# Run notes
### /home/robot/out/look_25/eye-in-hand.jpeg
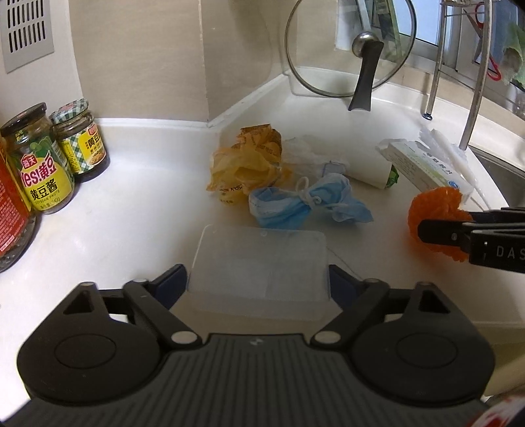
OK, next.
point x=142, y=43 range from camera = 197 mm
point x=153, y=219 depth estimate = 218 mm
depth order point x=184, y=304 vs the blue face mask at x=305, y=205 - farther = The blue face mask at x=305, y=205
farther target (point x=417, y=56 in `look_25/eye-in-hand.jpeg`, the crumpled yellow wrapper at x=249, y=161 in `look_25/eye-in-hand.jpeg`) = Point x=417, y=56 in `look_25/eye-in-hand.jpeg`
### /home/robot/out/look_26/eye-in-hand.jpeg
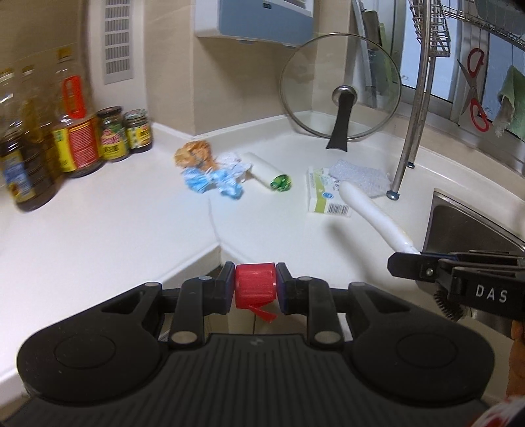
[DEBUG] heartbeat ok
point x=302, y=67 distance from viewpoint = 636 mm
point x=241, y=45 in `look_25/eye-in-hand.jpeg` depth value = 251 mm
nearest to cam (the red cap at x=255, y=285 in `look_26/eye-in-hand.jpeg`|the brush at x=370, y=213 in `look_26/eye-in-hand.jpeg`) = The red cap
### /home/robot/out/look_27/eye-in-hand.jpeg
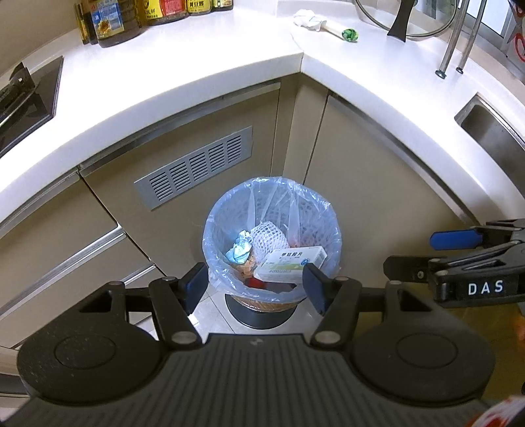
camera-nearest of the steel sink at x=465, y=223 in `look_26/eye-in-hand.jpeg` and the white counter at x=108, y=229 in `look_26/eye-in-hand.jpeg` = The white counter
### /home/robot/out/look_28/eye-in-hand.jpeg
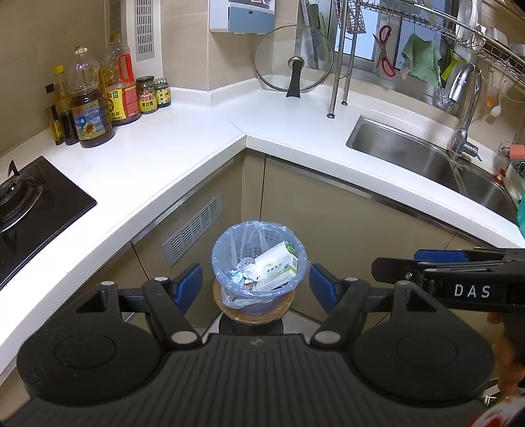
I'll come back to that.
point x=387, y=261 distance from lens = 161 mm
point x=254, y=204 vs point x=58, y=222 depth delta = 432 mm
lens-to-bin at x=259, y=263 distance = 689 mm
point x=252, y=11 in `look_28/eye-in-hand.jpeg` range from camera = 605 mm
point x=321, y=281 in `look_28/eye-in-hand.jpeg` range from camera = 118 mm
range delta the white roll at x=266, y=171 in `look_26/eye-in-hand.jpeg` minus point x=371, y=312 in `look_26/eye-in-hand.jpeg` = 355 mm
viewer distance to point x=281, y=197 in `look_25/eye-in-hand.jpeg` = 191 mm
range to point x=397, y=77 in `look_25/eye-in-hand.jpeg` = 495 mm
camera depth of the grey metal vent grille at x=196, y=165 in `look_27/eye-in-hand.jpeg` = 413 mm
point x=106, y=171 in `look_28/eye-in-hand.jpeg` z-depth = 461 mm
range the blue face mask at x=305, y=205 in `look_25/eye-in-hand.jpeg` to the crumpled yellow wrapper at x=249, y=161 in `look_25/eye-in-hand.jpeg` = 58 mm
